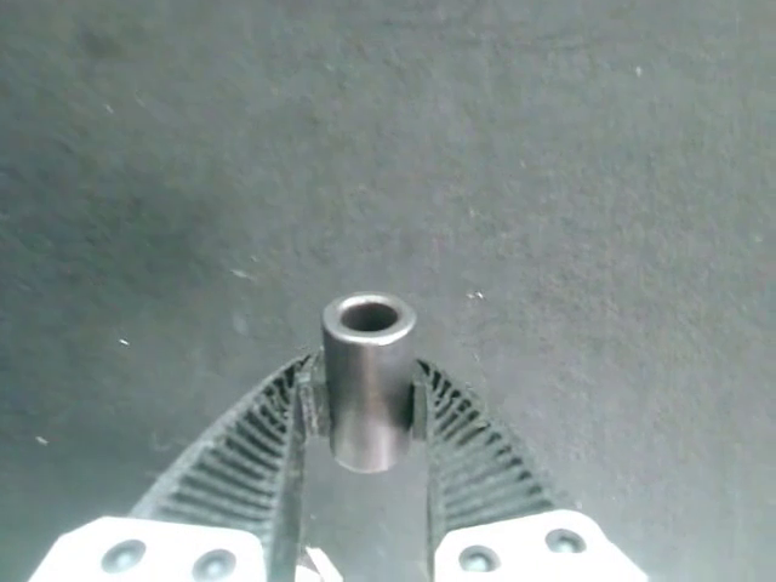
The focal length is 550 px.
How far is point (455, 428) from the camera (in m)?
0.10
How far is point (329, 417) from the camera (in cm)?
12.4
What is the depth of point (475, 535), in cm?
7.8
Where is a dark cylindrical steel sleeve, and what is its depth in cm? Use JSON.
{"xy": [354, 382], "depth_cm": 11.4}
